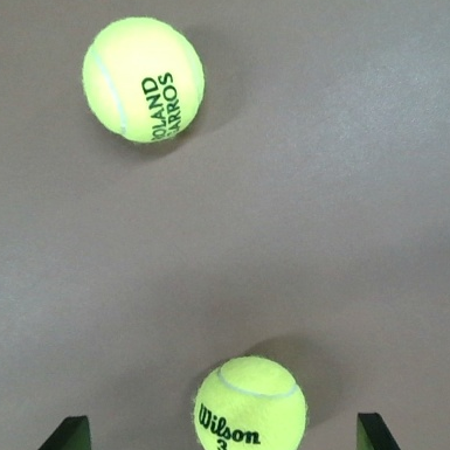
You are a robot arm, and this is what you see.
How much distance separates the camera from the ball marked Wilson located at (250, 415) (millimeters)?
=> Approx. 247 mm.
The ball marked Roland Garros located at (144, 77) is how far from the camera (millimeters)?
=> Approx. 232 mm.
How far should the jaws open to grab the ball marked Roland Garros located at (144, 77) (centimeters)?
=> Approx. 7 cm.
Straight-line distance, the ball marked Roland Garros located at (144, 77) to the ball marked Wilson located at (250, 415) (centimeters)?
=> Approx. 19 cm.
